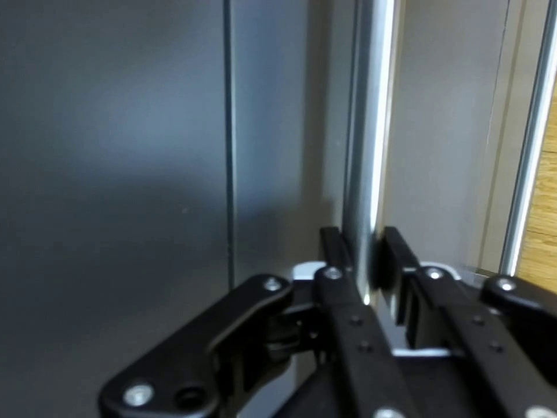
Input: How far off is the bar handle located at (373, 116) from whoever took this picture?
(A) 7 centimetres (B) 4 centimetres (C) 14 centimetres
Output: (C) 14 centimetres
Input: What is the depth value of point (322, 180)?
(A) 9 centimetres (B) 19 centimetres
Output: (B) 19 centimetres
Input: Depth estimate for point (205, 177), please.
(A) 8 centimetres (B) 14 centimetres
Output: (B) 14 centimetres
Input: Give me the depth of point (311, 140).
(A) 17 centimetres (B) 9 centimetres
Output: (A) 17 centimetres
Input: Estimate the extra distance from the camera to point (509, 28) compared with point (355, 350).
(A) 57 centimetres (B) 13 centimetres (C) 27 centimetres (D) 6 centimetres
Output: (C) 27 centimetres
Input: From this vantage point, how far off is point (523, 74)?
(A) 6 centimetres (B) 11 centimetres (C) 21 centimetres (D) 40 centimetres
Output: (D) 40 centimetres
